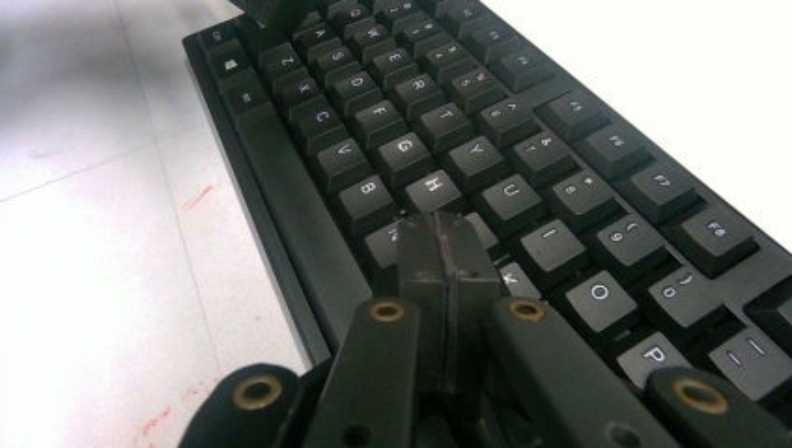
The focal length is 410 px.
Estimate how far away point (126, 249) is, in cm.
14.6
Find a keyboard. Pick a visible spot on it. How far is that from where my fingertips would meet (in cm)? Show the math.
Where the fingertips would meet: pixel (427, 254), depth ≈ 11.2 cm
Keyboard: pixel (484, 120), depth ≈ 14.0 cm
Forward = object depth − fingertip depth = 14.0 − 11.2 = 2.8 cm
Right of the fingertips ≈ 2.2 cm
Down from the fingertips ≈ -4.4 cm
Total distance = √(forward² + right² + down²) = √(2.8² + 2.2² + (-4.4)²) = 5.7 cm
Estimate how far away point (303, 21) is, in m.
0.180
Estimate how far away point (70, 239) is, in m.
0.149
